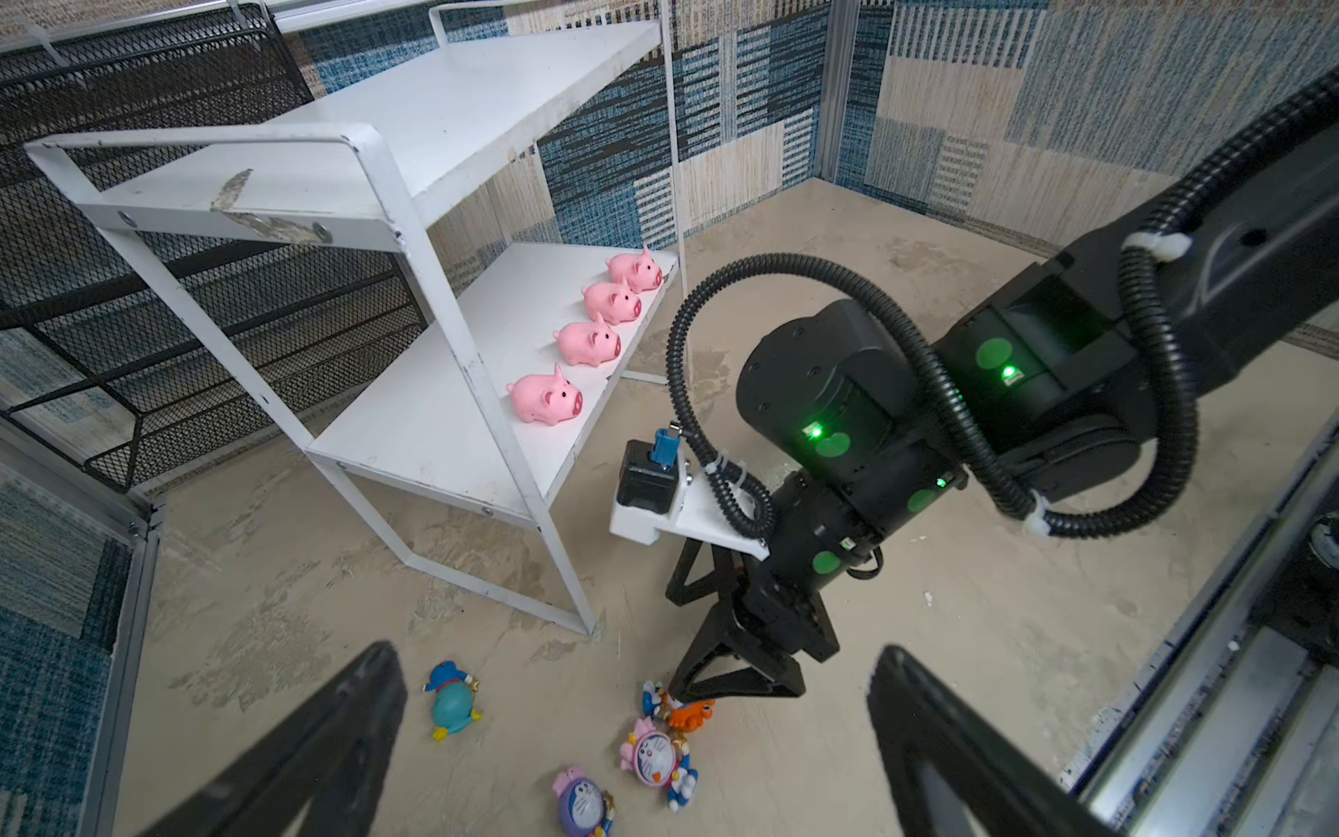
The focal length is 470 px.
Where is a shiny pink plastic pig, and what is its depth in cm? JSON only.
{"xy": [546, 399], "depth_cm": 30.6}
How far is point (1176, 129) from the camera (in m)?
0.54
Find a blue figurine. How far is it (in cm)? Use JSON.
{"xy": [453, 684], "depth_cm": 35.9}
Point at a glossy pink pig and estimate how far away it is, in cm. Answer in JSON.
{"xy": [611, 300], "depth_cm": 37.8}
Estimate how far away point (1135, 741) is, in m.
0.30
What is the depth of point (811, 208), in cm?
83.8
